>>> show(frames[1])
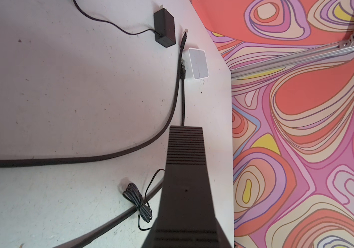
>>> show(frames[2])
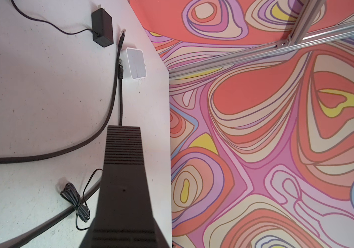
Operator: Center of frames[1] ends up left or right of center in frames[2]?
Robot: Left.
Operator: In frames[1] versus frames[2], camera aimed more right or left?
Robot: Left.
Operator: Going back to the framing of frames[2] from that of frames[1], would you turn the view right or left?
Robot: Right.
